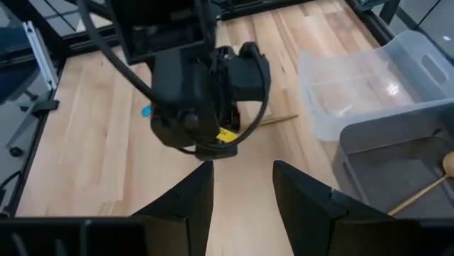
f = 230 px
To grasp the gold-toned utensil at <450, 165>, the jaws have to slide right.
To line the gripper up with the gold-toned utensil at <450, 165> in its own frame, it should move 11.9 in right and 4.0 in down.
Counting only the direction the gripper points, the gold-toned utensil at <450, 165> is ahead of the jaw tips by 7.2 in.
